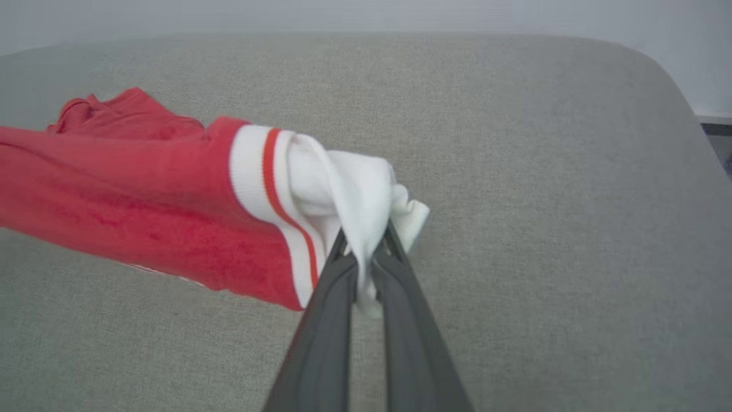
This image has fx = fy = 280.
[request] pixel 110,326 further than 400mm from cam
Yes or no?
[reply] No
[request] Say how far pixel 235,42 is from pixel 455,80.
[reply] 288mm
[request] is pixel 411,15 more distant from the lens than pixel 460,321
Yes or no?
[reply] Yes
[request] Out of pixel 235,42 and pixel 608,20, which is closer in?
[reply] Pixel 235,42
